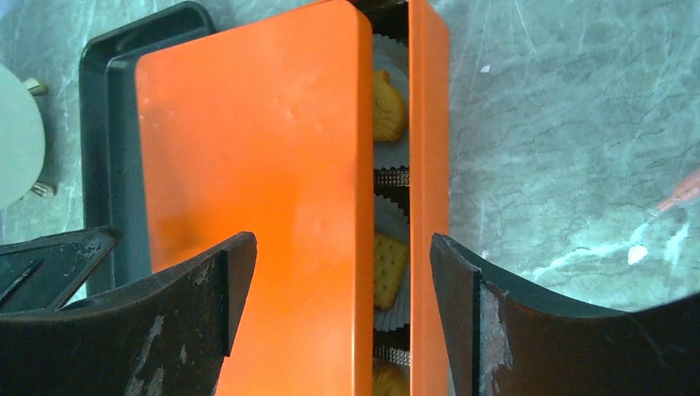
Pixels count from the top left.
Kindly provide the distance between point 84,21 and point 349,344. I need it in cm. No need to be exact.
The vector from point 84,21 to point 349,344 has a length of 54 cm.

Is it point 253,34 or point 147,200 that's closer to the camera?
When point 253,34 and point 147,200 are compared by distance to the camera, the closer is point 253,34.

camera distance: point 96,63 less than point 49,261? Reply YES or NO.
NO

How far would I have to move to get from point 49,261 to point 253,34 in a straight line in cm? No need to be exact.
The vector from point 49,261 to point 253,34 has a length of 18 cm.

depth of point 84,21
I need it in cm. No need to be exact.
The estimated depth of point 84,21 from the camera is 46 cm.

How far does the camera sit from point 349,344 in cm? No need to be exact.
The picture puts point 349,344 at a depth of 20 cm.

Along the viewing direction, how far away is point 158,113 in cm? No need to be exact.
Point 158,113 has a depth from the camera of 27 cm.

